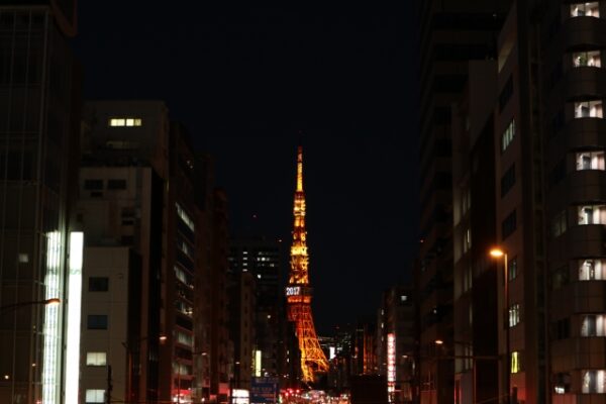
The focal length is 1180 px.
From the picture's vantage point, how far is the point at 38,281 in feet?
256

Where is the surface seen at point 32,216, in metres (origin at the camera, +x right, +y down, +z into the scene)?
(-18.02, 0.98, 78.56)

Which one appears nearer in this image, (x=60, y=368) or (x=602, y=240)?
(x=602, y=240)

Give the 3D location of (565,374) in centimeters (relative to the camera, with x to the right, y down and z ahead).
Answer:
(1483, 974, 6662)

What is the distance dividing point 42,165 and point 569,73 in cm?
3533

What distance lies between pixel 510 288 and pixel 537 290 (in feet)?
26.7

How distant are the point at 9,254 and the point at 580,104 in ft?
125

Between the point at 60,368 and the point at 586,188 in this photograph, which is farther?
the point at 60,368

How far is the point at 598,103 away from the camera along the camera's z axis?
2618 inches

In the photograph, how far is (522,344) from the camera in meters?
74.9

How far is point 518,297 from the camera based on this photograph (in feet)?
250

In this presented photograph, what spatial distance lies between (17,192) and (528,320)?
34483 mm

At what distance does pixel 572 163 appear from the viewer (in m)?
66.5

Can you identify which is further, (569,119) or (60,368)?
(60,368)

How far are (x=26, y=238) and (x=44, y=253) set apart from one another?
1.66 m

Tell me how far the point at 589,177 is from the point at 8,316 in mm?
37948

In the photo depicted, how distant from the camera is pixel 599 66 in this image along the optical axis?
66.7m

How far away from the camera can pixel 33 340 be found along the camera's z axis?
77000 mm

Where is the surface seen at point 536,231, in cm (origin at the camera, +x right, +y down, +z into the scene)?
(1431, 182, 7206)

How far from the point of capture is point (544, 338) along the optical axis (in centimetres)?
7062

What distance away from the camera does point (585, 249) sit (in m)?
64.8
